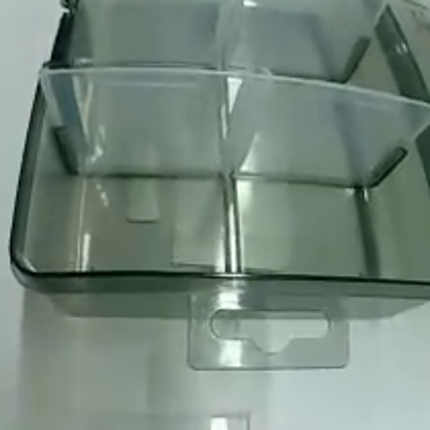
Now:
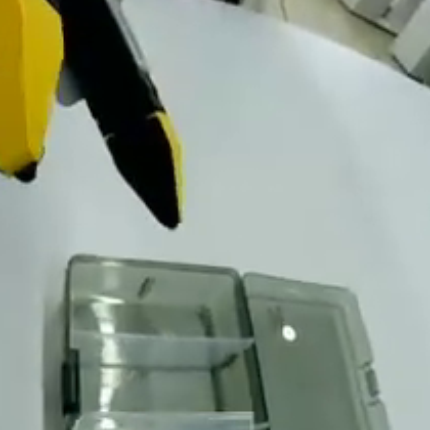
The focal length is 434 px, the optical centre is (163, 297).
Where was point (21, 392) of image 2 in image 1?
[23, 107]
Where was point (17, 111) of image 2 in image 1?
out of view
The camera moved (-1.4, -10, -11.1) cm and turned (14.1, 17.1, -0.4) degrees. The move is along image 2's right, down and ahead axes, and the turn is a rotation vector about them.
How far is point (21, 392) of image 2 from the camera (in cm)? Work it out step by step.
In image 1: (23, 107)
Lens distortion: too large to triangulate
Depth: about 26.0 cm
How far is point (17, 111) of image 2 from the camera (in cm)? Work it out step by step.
In image 1: out of view, so can't triangulate
Depth: about 7.2 cm
